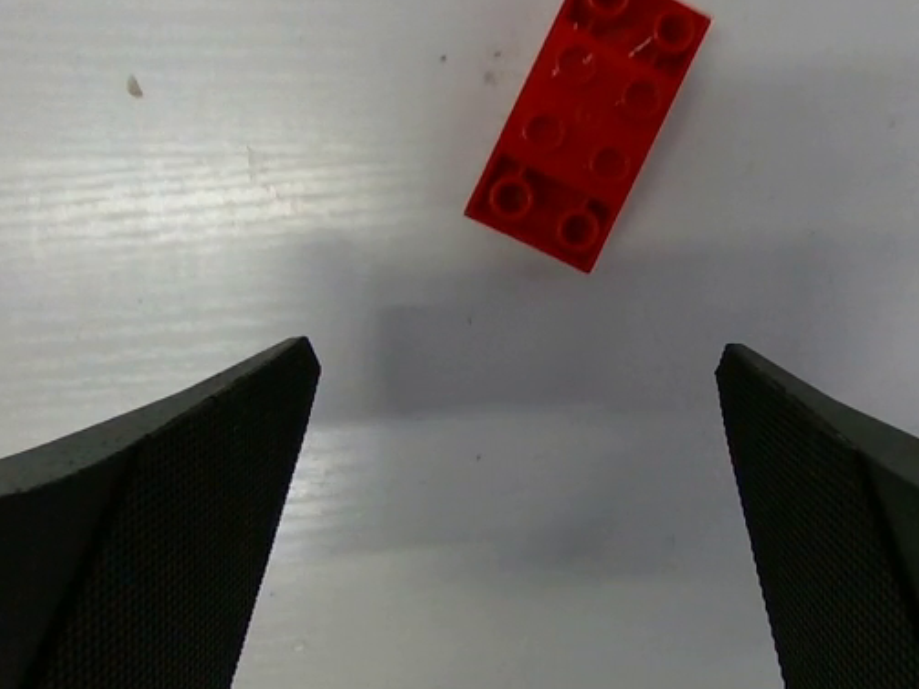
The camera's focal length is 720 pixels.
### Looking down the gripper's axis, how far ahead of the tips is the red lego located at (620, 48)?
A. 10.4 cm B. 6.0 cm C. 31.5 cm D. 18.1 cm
B

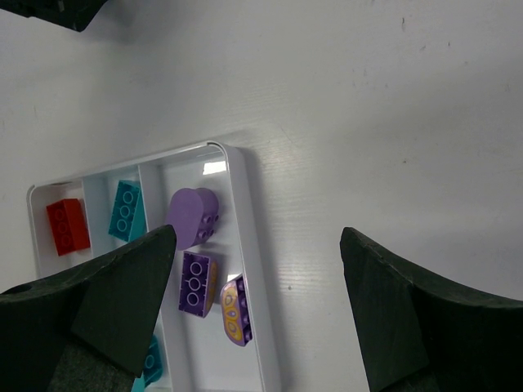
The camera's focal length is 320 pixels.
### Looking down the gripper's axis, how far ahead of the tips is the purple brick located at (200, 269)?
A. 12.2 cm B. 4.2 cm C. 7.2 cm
C

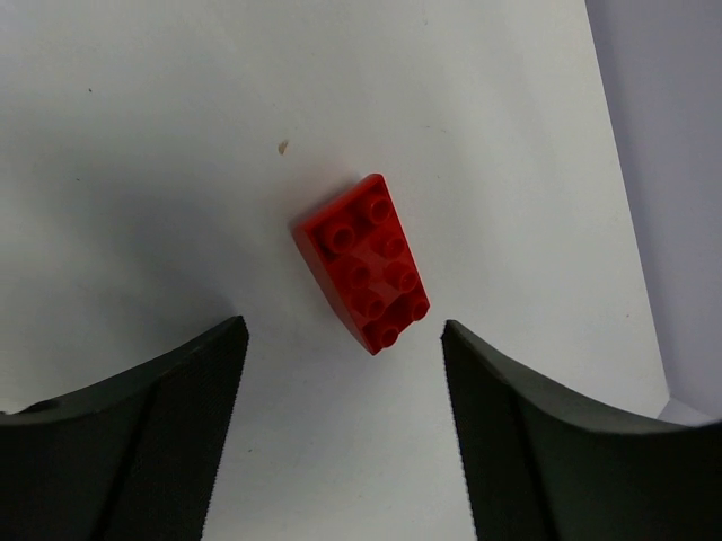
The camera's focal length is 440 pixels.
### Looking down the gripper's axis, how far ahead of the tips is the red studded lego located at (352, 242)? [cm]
1.3 cm

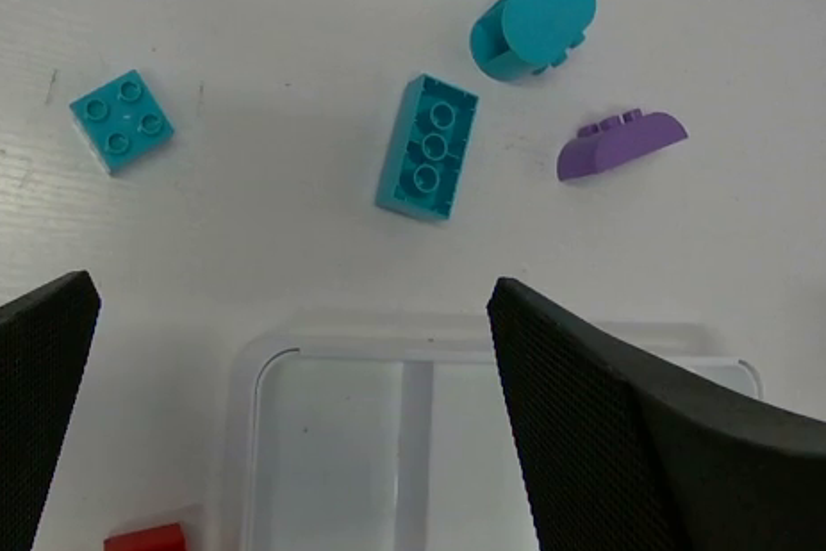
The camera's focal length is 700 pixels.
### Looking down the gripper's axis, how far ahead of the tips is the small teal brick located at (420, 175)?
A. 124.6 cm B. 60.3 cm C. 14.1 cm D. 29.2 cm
C

